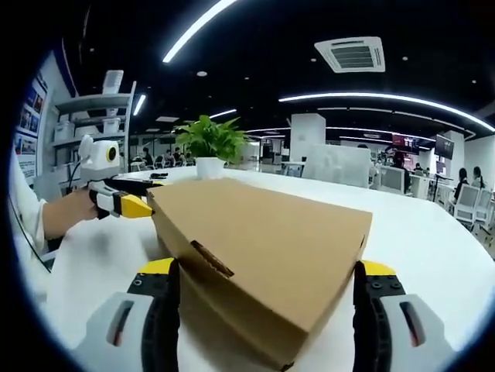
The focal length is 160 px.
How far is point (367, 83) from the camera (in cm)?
225.9
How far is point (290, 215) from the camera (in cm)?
15.0
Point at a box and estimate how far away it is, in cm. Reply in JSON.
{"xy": [268, 257], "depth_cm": 9.0}
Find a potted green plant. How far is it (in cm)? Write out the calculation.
Location: (215, 143)
Endpoints: (191, 155), (244, 131)
Size in the image = sqrt((244 - 191)^2 + (155 - 131)^2) = 58 px
Real size ≈ 28.2 cm
Distance from the camera = focal length * real size / size in the image = 160 * 28.2 / 58 = 77.8 cm
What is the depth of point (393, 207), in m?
0.459
